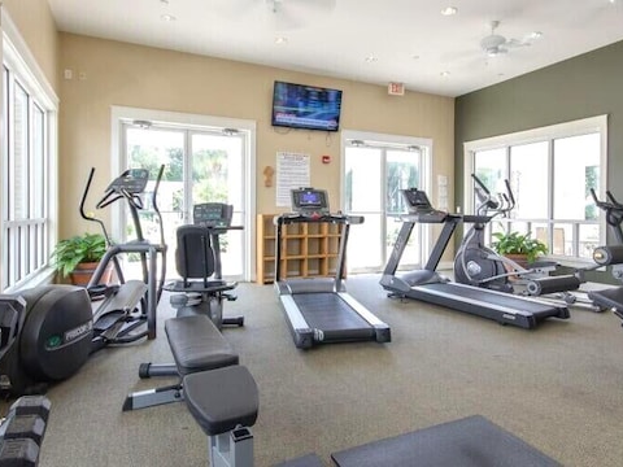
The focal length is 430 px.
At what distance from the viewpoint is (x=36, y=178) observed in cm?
520

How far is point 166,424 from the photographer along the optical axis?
2.31m

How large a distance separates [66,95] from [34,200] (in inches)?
63.1

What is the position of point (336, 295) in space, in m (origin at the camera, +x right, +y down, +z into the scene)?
(0.30, 0.71, 4.98)

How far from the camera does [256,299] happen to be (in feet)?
18.1

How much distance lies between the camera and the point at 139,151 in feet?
20.8

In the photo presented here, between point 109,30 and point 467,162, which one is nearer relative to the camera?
point 109,30

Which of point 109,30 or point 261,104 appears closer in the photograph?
point 109,30

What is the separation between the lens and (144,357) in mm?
3360

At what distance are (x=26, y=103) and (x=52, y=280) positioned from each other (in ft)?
6.54

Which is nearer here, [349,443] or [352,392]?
[349,443]

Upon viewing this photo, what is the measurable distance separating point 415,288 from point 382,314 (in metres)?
0.77

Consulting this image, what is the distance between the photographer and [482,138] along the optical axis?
25.3 feet

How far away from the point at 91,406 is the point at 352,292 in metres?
3.86

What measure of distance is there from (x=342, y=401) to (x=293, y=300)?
2200 millimetres

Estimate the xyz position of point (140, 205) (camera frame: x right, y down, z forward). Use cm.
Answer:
(-154, -25, 402)

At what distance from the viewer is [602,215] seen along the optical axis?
576 centimetres

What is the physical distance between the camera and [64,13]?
5284 millimetres

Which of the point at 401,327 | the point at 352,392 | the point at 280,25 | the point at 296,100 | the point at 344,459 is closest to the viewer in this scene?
the point at 344,459

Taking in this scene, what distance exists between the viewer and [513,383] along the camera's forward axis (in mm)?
2779

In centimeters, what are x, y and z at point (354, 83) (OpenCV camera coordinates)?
(76, -260, 749)

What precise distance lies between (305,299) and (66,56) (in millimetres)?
4460

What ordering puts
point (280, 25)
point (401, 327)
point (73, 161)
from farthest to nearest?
point (73, 161) → point (280, 25) → point (401, 327)
